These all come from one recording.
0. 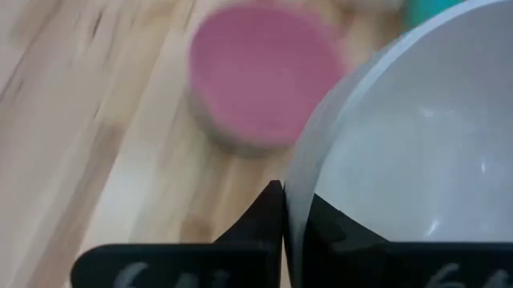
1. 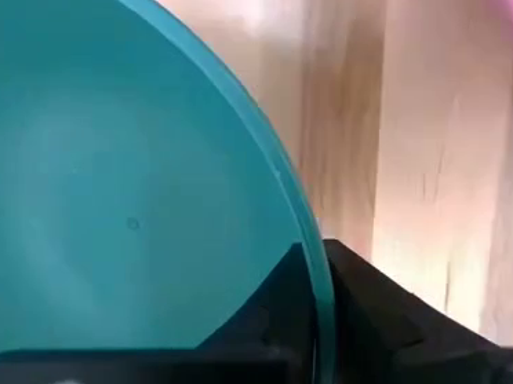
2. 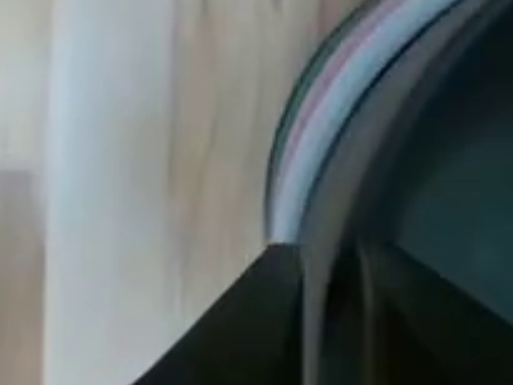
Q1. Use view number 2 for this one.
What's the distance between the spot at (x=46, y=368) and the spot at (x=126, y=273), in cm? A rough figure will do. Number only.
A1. 5

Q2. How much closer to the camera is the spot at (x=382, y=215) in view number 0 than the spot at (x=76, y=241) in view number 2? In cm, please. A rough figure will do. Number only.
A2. 17

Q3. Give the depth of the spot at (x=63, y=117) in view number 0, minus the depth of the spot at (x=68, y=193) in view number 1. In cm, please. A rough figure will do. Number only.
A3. 16

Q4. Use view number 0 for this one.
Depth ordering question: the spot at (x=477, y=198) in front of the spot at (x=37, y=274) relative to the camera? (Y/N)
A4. Y

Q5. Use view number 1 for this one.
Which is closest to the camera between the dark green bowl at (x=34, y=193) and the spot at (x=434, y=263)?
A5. dark green bowl at (x=34, y=193)

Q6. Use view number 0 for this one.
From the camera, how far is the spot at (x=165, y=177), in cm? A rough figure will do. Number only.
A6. 31

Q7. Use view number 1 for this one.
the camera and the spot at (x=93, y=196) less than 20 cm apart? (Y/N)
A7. Y

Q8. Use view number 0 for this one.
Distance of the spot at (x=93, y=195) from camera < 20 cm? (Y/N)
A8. N

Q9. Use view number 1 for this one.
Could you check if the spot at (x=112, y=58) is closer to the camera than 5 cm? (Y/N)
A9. N

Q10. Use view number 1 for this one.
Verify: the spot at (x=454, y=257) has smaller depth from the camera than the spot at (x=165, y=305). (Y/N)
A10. N

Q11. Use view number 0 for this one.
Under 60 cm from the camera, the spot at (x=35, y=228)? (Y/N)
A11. Y

